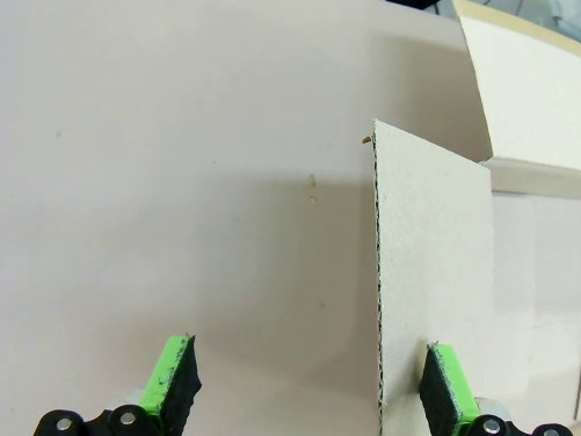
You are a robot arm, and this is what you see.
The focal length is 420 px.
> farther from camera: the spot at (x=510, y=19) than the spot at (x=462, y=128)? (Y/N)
N.
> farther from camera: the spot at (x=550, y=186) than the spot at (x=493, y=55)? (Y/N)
Y.
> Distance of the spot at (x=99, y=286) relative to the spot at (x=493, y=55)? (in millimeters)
Roughly 310 mm.
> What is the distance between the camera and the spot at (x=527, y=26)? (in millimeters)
Roughly 257 mm.
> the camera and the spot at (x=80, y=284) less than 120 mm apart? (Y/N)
N.
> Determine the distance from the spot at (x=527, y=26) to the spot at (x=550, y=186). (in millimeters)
Roughly 129 mm.
